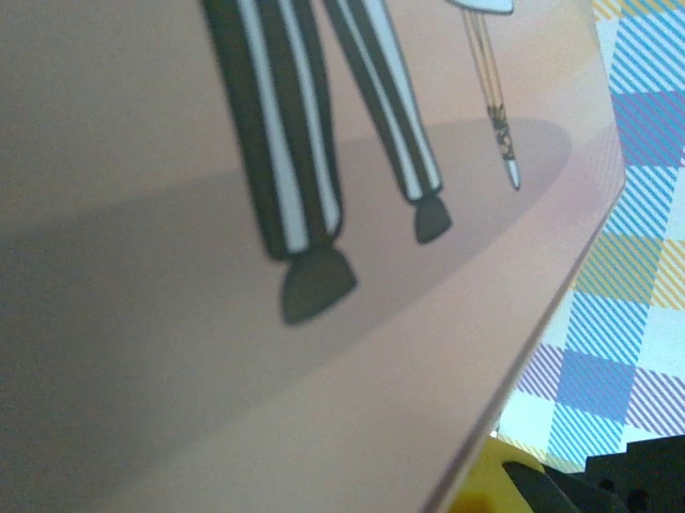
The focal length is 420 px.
> Is the lid seen at x=161, y=374 in excess of 0.6 inches from the lens? Answer in JSON.
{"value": true}
> What's the distance from my viewpoint to the spot at pixel x=50, y=279 (inches)? Answer in JSON.
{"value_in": 1.1}
> Is distance camera to the spot at pixel x=560, y=350 smaller than 30 inches? Answer in JSON.
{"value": true}
> How far off is the spot at pixel x=50, y=279 from the lid seen at x=161, y=374 (inches)? Answer in JSON.
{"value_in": 0.4}
> How far away from the viewer does the spot at pixel x=651, y=191 sit (inches)? Answer in JSON.
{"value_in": 20.4}
> Is it the spot at pixel x=666, y=374 or the spot at pixel x=564, y=413 that's closer to the camera? Answer in JSON.
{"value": "spot at pixel x=666, y=374"}
